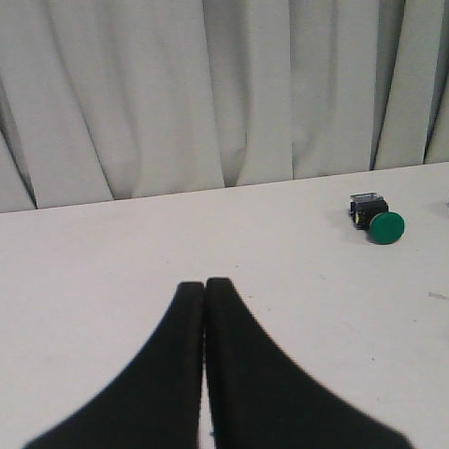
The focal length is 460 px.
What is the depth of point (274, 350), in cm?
8.4
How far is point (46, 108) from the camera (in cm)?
59.4
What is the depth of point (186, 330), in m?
0.093
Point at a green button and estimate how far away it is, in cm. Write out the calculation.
Pixel: (387, 224)
Endpoints: (386, 212), (386, 243)
Size in the image = 243 - 212 = 31 px
True size ~ 3.5 cm
Depth = focal length * true size / size in the image = 460 * 3.5 / 31 = 51.9 cm
